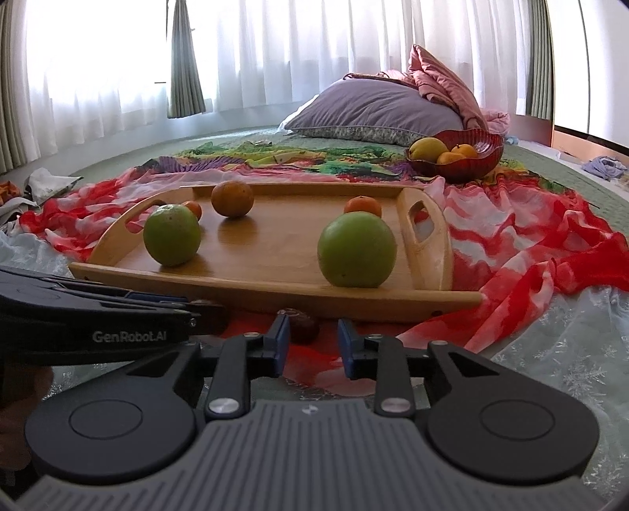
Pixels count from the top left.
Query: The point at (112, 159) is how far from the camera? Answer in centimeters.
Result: Roughly 115.6 centimeters.
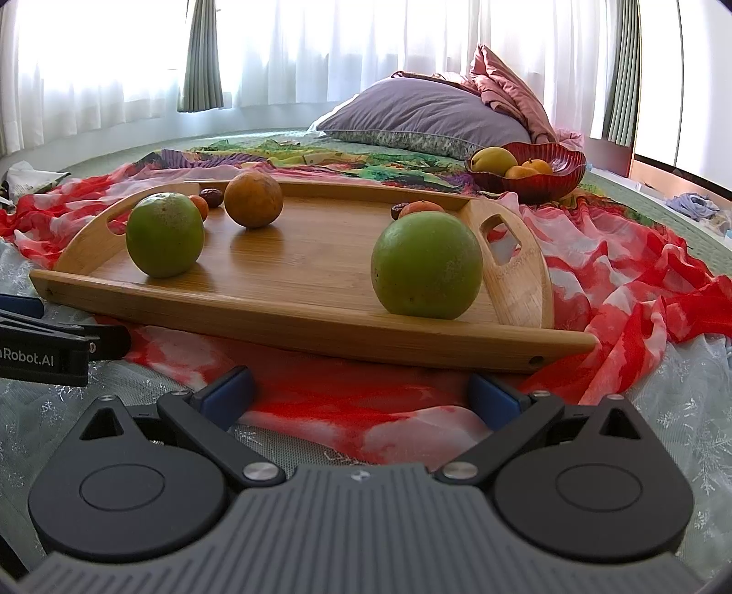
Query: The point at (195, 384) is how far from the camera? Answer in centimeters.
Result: Roughly 13.5 centimeters.
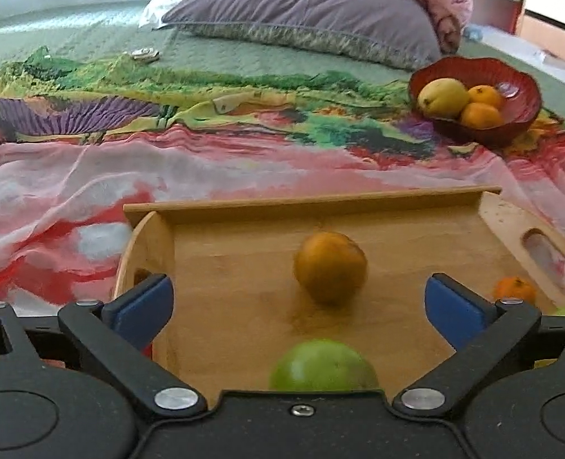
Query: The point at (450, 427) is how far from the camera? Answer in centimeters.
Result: Roughly 5.6 centimeters.
